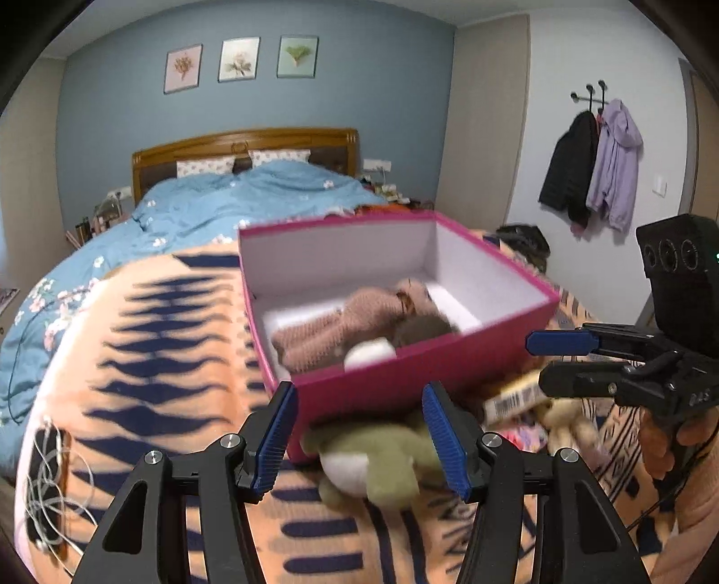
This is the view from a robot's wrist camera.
the beige plush at (571,427)/the blue duvet at (252,198) farther from lens: The blue duvet
estimated depth of the green plush toy at (378,454): 13.9 cm
Distance (the orange patterned blanket at (157,360), the beige plush at (571,427)): 43.2 cm
camera depth of the orange patterned blanket at (157,360): 25.1 cm
farther one between the point at (328,120) and the brown knitted plush toy at (351,324): The point at (328,120)
more remote of the point at (252,529) and the small colourful box at (512,400): The small colourful box at (512,400)
farther one between the pink box at (405,387) and the point at (141,195): The point at (141,195)
